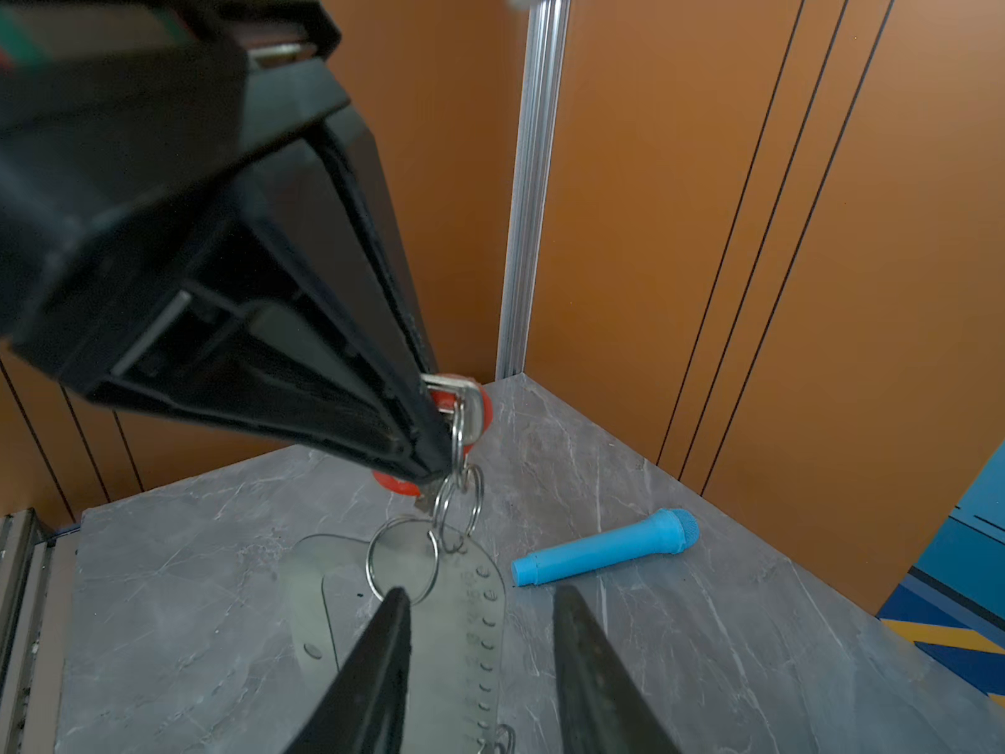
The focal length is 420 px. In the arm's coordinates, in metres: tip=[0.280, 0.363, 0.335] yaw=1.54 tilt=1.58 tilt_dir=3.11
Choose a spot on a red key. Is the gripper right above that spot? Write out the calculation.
Red key: at (474, 404)
Spot straight below the gripper: below the image
Gap right in the image: about -0.002 m
Gap up in the image: about 0.029 m
Image right, in the arm's axes = (cos(yaw), sin(yaw)) = (cos(1.54), sin(1.54)) = (0.031, 1.000)
Image up, in the arm's axes = (-sin(yaw), cos(yaw)) = (-1.000, 0.031)
Move = gap right * image right + gap up * image up = -0.002 * (0.031, 1.000) + 0.029 * (-1.000, 0.031) = (-0.029, -0.001) m
Goal = tip + move = (0.280, 0.363) + (-0.029, -0.001) = (0.251, 0.362) m
Distance to move = sqrt((-0.029)^2 + (-0.001)^2) = 0.029 m
Lined up (within 0.02 m)? 0.029 >= 0.02, so no
